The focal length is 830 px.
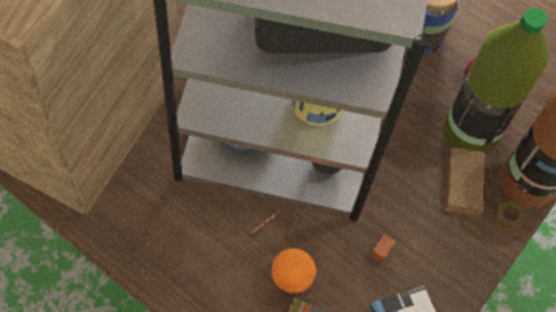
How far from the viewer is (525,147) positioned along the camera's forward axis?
1.234 metres

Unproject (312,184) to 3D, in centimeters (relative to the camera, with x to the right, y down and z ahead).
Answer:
(5.2, 4.4, 130.3)

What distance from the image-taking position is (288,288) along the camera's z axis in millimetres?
1204

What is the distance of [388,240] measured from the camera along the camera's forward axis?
1262 mm

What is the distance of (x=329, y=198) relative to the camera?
1.295 m

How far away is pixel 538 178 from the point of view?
4.092 feet

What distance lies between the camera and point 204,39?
1.043 metres

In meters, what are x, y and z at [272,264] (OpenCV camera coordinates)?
(-0.009, 0.159, 1.221)

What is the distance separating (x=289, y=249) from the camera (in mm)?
1223

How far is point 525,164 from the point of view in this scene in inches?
49.10

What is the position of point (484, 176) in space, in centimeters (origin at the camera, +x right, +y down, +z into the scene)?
(31.3, 3.2, 131.9)

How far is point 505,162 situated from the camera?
1335 millimetres
